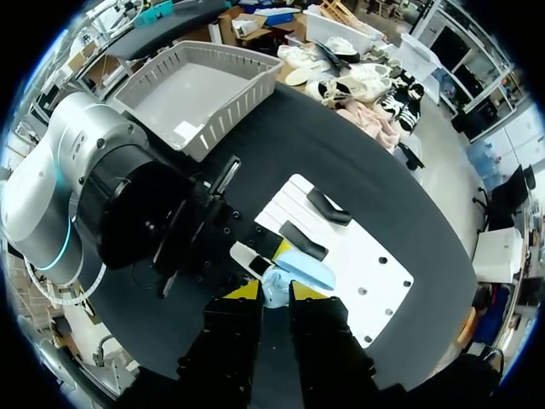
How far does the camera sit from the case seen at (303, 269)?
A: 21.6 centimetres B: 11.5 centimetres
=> B
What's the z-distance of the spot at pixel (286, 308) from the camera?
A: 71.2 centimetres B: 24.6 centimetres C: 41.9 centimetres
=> B
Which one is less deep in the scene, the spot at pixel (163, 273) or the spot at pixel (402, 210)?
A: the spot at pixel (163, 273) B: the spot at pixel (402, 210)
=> A
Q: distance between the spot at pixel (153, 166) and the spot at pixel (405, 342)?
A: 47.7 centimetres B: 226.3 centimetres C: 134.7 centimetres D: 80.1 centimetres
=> A
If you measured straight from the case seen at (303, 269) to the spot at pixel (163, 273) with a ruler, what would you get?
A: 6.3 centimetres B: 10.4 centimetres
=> B
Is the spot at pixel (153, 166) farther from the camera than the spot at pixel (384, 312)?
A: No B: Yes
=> A
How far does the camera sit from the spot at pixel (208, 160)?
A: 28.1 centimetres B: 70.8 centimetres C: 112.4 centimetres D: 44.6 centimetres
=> A
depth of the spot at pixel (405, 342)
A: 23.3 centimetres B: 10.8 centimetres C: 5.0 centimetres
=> A
